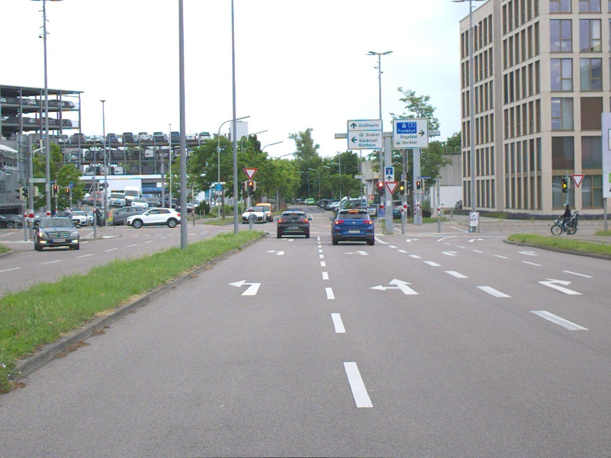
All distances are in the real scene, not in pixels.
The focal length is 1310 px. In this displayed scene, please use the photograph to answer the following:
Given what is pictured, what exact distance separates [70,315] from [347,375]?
16.1 feet

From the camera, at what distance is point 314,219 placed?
68124mm

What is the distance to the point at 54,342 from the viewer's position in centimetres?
1339

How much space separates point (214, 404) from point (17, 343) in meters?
3.61

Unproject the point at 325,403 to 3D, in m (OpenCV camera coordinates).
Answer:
(0.16, 1.36, 10.28)

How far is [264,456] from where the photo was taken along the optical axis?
26.7 feet

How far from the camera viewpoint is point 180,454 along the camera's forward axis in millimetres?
8241

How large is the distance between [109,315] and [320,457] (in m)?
9.32

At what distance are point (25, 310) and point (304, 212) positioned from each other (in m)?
52.4

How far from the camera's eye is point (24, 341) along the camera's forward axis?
13.4 m

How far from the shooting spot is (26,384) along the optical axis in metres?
11.3

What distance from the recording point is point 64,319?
1532 cm

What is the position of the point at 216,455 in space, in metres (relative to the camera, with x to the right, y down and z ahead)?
(-0.56, 1.41, 8.17)

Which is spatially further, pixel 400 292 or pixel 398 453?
pixel 400 292

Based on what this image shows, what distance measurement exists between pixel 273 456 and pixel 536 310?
12.1 meters

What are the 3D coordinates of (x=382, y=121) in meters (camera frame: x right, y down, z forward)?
(4.53, -6.27, 76.96)

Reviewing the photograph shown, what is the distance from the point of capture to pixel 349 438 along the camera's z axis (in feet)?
28.9

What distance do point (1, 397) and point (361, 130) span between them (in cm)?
6727

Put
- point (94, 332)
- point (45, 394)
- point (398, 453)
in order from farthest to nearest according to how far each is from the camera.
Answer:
point (94, 332) → point (45, 394) → point (398, 453)

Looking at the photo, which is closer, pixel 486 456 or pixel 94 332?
pixel 486 456

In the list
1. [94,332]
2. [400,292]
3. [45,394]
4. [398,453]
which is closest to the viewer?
[398,453]

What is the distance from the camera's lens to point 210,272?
99.6ft
